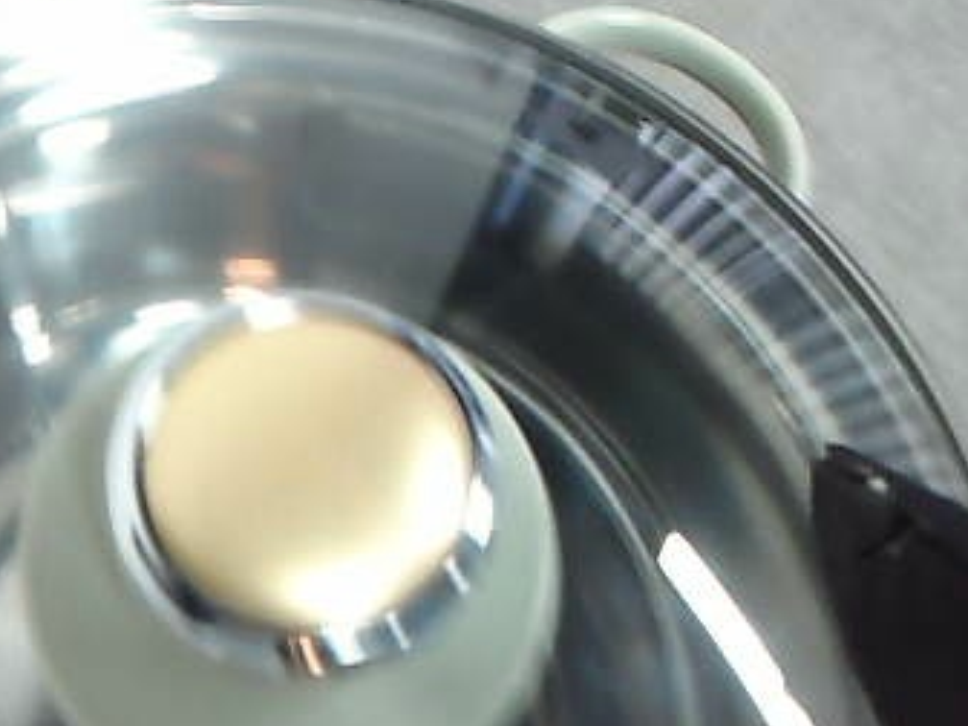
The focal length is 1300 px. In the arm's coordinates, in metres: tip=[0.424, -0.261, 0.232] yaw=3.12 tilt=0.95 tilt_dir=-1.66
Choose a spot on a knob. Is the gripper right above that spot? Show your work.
Knob: pixel (298, 583)
Spot straight below the gripper: (360, 564)
Gap right in the picture ≈ -0.008 m
Gap up in the picture ≈ -0.002 m
Picture right, in the arm's axes = (cos(yaw), sin(yaw)) = (cos(3.12), sin(3.12)) = (-1.000, 0.022)
Picture up, in the arm's axes = (-sin(yaw), cos(yaw)) = (-0.022, -1.000)
Move = gap right × picture right + gap up × picture up = -0.008 × (-1.000, 0.022) + (-0.002) × (-0.022, -1.000) = (0.008, 0.002) m
Goal = tip + move = (0.424, -0.261) + (0.008, 0.002) = (0.432, -0.259) m
Length of the move = √(0.008² + 0.002²) = 0.008 m
Lined up (within 0.02 m)? 0.008 < 0.02, so yes
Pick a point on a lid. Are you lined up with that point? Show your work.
Lid: pixel (298, 260)
Spot straight below the gripper: (360, 564)
Gap right in the picture ≈ -0.007 m
Gap up in the picture ≈ 0.101 m
Picture right, in the arm's axes = (cos(yaw), sin(yaw)) = (cos(3.12), sin(3.12)) = (-1.000, 0.022)
Picture up, in the arm's axes = (-sin(yaw), cos(yaw)) = (-0.022, -1.000)
Move = gap right × picture right + gap up × picture up = -0.007 × (-1.000, 0.022) + 0.101 × (-0.022, -1.000) = (0.005, -0.101) m
Goal = tip + move = (0.424, -0.261) + (0.005, -0.101) = (0.429, -0.362) m
Length of the move = √(0.005² + (-0.101)²) = 0.101 m
Lined up (within 0.02 m)? 0.101 ≥ 0.02, so no
